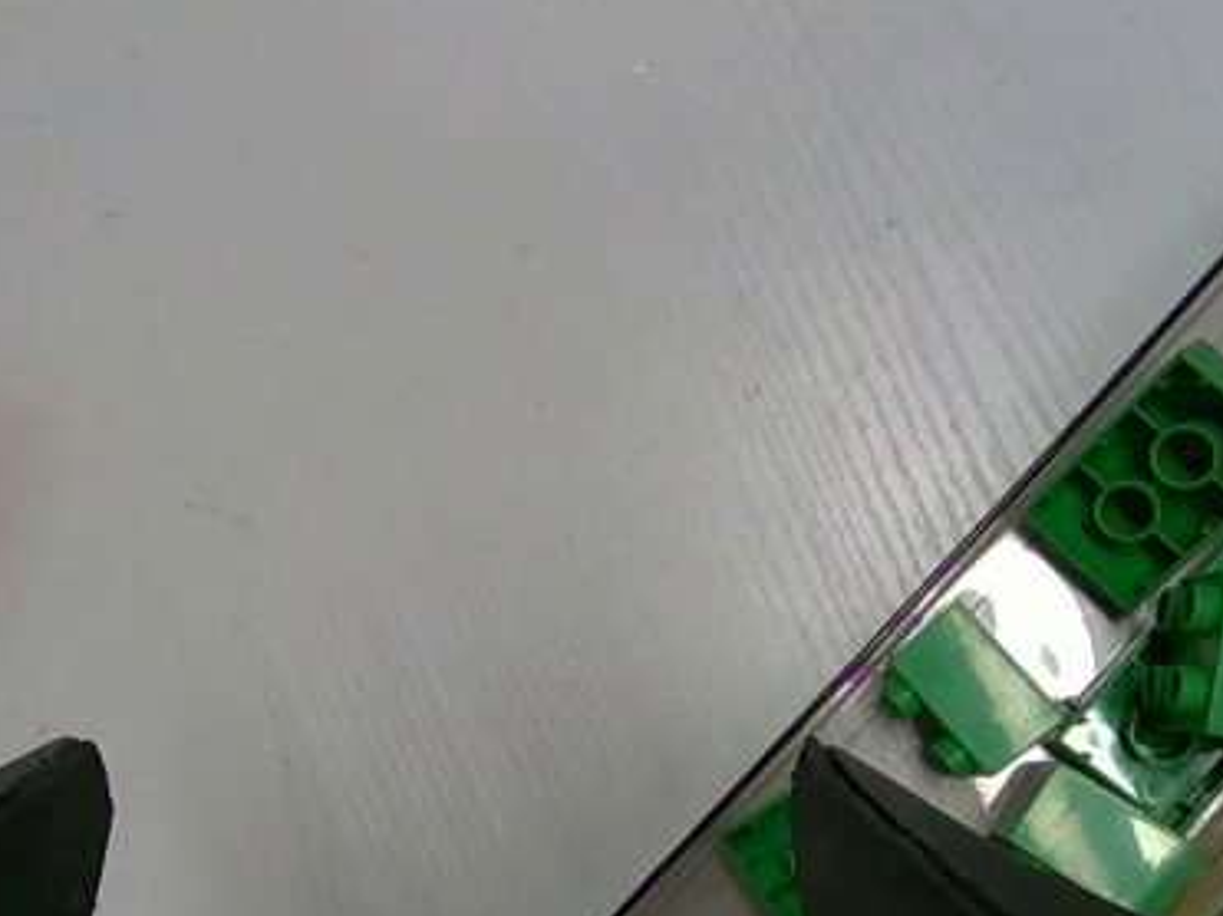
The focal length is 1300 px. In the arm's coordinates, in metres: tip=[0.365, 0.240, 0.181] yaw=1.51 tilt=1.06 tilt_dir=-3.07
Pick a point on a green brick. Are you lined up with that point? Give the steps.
Green brick: at (1063, 818)
Going straight down, the gripper lands at: (634, 807)
Gap right in the image ≈ 0.089 m
Gap up in the image ≈ -0.003 m
Image right, in the arm's axes = (cos(yaw), sin(yaw)) = (cos(1.51), sin(1.51)) = (0.061, 0.998)
Image up, in the arm's axes = (-sin(yaw), cos(yaw)) = (-0.998, 0.061)
Move = gap right · image right + gap up · image up = 0.089 · (0.061, 0.998) + (-0.003) · (-0.998, 0.061) = (0.008, 0.089) m
New position = tip + move = (0.365, 0.240) + (0.008, 0.089) = (0.373, 0.329) m
Distance to move = √(0.008² + 0.089²) = 0.089 m
Lined up (within 0.02 m)? 0.089 ≥ 0.02, so no
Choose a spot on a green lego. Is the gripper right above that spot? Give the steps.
Green lego: at (1201, 446)
Going straight down, the gripper lands at: (634, 807)
Gap right in the image ≈ 0.123 m
Gap up in the image ≈ 0.075 m
Image right, in the arm's axes = (cos(yaw), sin(yaw)) = (cos(1.51), sin(1.51)) = (0.061, 0.998)
Image up, in the arm's axes = (-sin(yaw), cos(yaw)) = (-0.998, 0.061)
Move = gap right · image right + gap up · image up = 0.123 · (0.061, 0.998) + 0.075 · (-0.998, 0.061) = (-0.067, 0.127) m
New position = tip + move = (0.365, 0.240) + (-0.067, 0.127) = (0.298, 0.367) m
Distance to move = √((-0.067)² + 0.127²) = 0.144 m
Lined up (within 0.02 m)? 0.144 ≥ 0.02, so no
